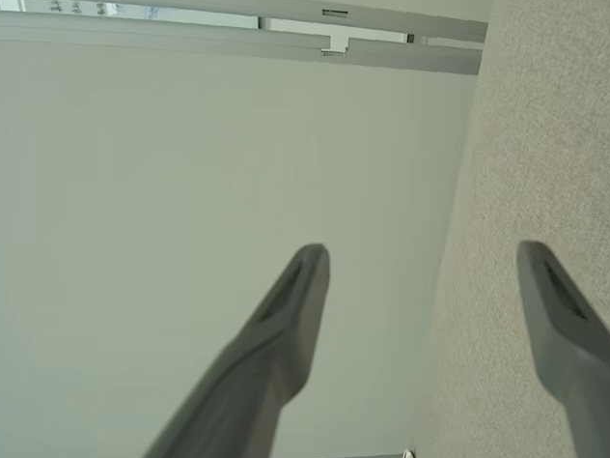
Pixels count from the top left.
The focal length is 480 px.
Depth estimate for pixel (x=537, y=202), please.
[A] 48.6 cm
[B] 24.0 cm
[B] 24.0 cm
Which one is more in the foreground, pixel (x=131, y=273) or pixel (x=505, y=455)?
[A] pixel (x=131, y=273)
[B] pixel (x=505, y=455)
[B] pixel (x=505, y=455)
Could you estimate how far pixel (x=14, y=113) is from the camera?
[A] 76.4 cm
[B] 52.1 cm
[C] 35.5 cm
[A] 76.4 cm
